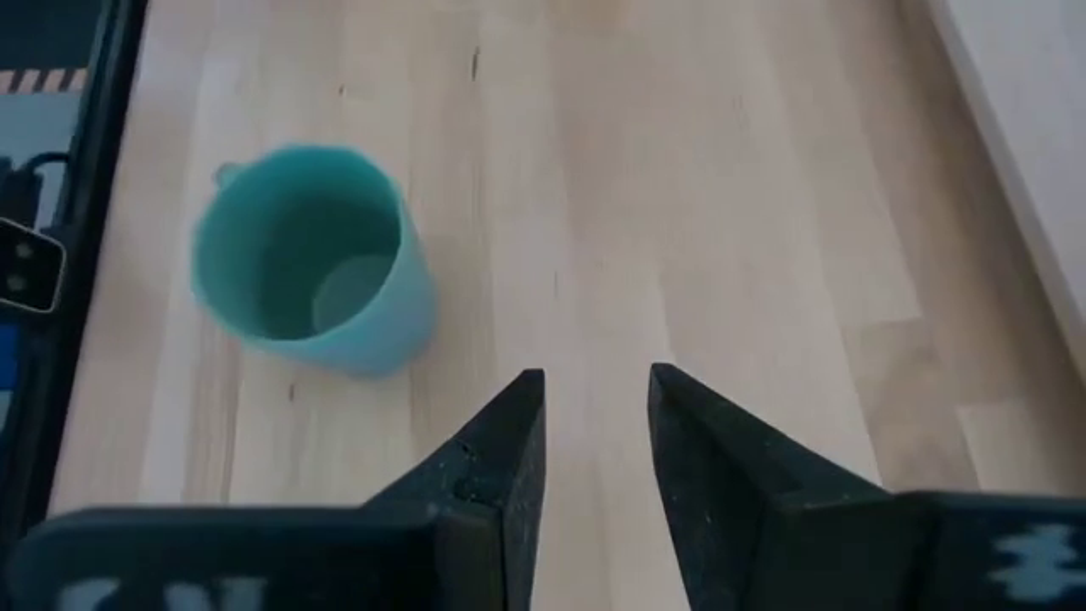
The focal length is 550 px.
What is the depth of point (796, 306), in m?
0.303
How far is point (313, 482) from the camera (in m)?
0.281
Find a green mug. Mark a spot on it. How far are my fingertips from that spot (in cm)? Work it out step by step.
Where the fingertips would meet: at (595, 401), depth ≈ 10.9 cm
Green mug: at (311, 274), depth ≈ 29.3 cm
Ahead = object depth - fingertip depth = 29.3 - 10.9 = 18.4 cm
Right of the fingertips ≈ -13.4 cm
Down from the fingertips ≈ -3.7 cm
Distance = sqrt(ahead^2 + right^2 + down^2) = sqrt(18.4^2 + (-13.4)^2 + (-3.7)^2) = 23.1 cm
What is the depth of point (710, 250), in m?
0.315
